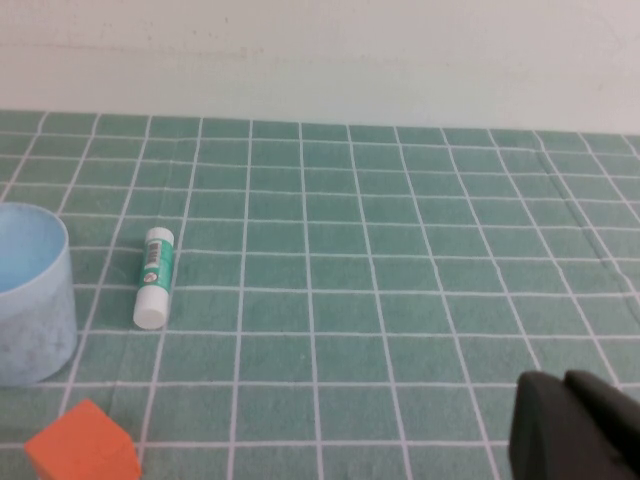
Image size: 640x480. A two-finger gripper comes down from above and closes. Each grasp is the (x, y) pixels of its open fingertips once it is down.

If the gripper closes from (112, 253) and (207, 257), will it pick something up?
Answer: Yes

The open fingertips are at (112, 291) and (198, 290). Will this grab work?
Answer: No

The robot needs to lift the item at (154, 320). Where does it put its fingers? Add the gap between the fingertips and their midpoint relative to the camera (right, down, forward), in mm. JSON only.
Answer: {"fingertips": [[121, 265], [196, 262]], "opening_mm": 51, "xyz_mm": [-110, 11, 432]}

